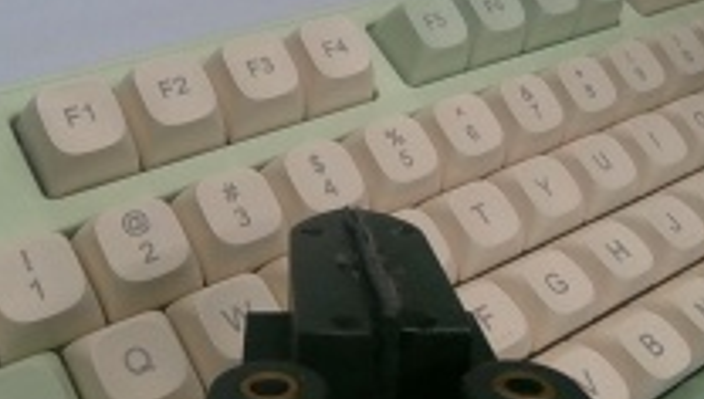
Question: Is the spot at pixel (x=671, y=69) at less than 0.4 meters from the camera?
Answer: yes

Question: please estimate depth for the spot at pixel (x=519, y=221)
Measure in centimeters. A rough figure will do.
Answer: 15 centimeters

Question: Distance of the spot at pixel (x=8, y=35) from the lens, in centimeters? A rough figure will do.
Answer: 19 centimeters

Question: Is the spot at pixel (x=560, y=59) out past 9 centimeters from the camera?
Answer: yes

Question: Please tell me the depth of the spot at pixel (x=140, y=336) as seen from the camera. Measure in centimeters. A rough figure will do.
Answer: 11 centimeters

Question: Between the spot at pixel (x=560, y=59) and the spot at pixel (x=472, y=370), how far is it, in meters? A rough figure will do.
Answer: 0.13 meters

